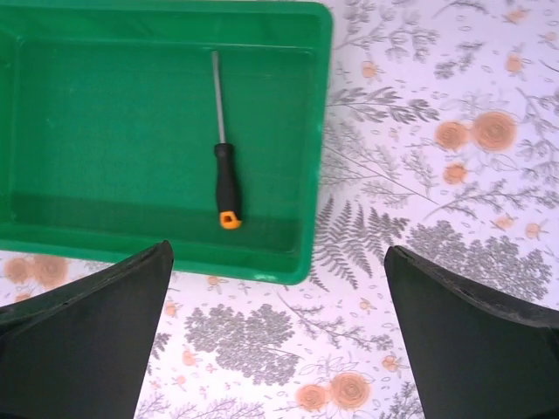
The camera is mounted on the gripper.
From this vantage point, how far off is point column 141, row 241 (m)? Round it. 0.38 m
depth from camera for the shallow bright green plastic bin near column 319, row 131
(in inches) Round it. 12 in
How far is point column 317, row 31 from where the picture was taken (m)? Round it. 0.32 m
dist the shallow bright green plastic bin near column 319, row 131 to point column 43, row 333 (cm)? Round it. 26 cm
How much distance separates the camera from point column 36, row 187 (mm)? 394 mm
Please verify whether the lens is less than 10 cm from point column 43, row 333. yes
